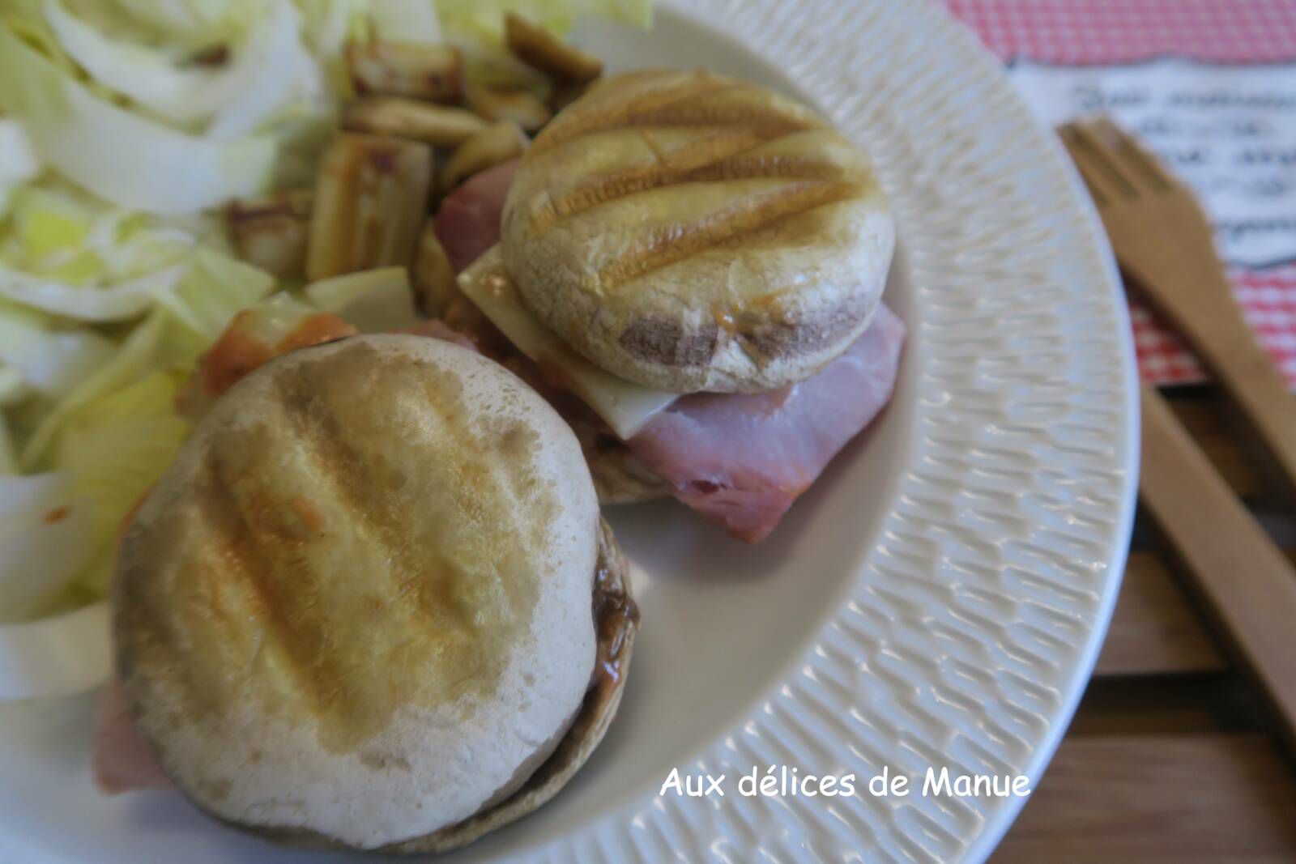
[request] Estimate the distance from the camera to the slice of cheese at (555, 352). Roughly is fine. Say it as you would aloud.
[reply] Eighteen centimetres
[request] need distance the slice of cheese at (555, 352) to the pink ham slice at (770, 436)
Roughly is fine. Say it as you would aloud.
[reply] Four centimetres
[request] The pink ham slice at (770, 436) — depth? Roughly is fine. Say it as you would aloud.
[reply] Nineteen centimetres
